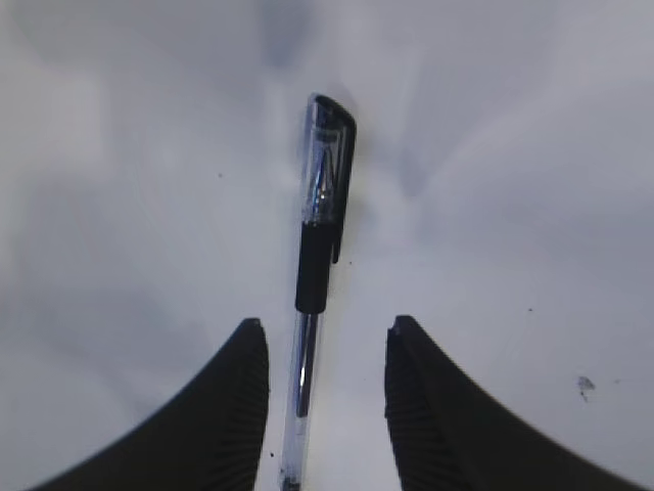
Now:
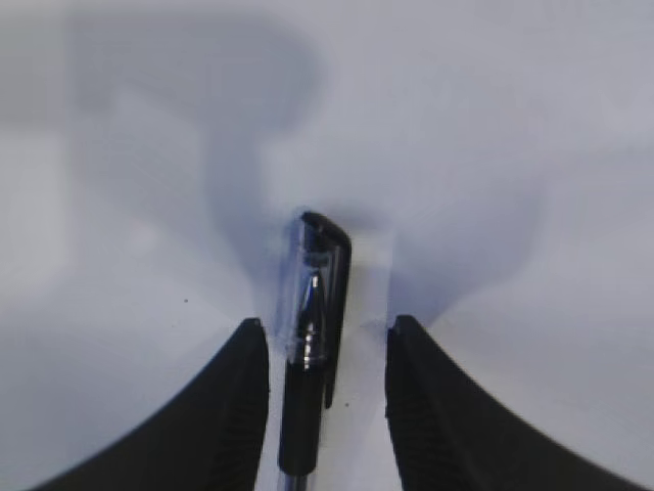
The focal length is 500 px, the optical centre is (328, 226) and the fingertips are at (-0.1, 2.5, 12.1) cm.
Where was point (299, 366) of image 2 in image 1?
[312, 224]
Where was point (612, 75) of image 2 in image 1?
out of view
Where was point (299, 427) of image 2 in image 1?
[312, 274]
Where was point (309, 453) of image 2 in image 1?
[319, 296]
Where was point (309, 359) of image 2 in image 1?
[319, 219]
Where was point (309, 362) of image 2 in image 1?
[319, 221]
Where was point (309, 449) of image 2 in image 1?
[319, 293]
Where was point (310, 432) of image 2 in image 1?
[321, 277]
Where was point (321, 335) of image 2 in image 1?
[330, 200]
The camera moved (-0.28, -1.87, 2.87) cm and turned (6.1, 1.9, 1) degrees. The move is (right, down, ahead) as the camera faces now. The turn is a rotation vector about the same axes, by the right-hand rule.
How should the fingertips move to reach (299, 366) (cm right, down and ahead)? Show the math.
In image 1: (312, 224)
Lens distortion: small
With the camera's turn undone = (312, 224) rotated by (-6.1, -1.9, -1) degrees = (296, 278)
Parallax in y = 278 − 366 = -88 px
Pixels from centre = 278 − 226 = 52 px
Depth = (focal length × move down − pixels from centre × move ahead) ÷ parallax = (500 × (-1.87) − 52 × 2.87) ÷ (-88) = (-935 − 149.24) ÷ (-88) = -1084.24 ÷ (-88) = 12.3 cm
Right of the camera = (x − centre x) × depth ÷ focal length = (299 − 328) × 12.3 ÷ 500 = -0.7 cm
Down from the camera = (y − centre y) × depth ÷ focal length = (366 − 226) × 12.3 ÷ 500 = 3.4 cm
From the fingertips = (right, down, depth) − fingertips = (-0.7, 3.4, 12.3) − (-0.1, 2.5, 12.1) = (-0.6, 0.9, 0.2) cm
If I closed now, would that point be between the fingertips? yes
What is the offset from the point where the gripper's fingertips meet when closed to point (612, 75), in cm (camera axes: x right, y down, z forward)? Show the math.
In image 1: out of view, so can't triangulate
Estimated depth ≈ 10.8 cm
Right of the camera = (x − centre x) × depth ÷ focal length = (612 − 328) × 10.8 ÷ 500 = 6.1 cm
Down from the camera = (y − centre y) × depth ÷ focal length = (75 − 226) × 10.8 ÷ 500 = -3.3 cm
From the fingertips = (right, down, depth) − fingertips = (6.1, -3.3, 10.8) − (-0.1, 2.5, 12.1) = (6.2, -5.8, -1.3) cm
If I closed now, would that point be between the fingertips? no
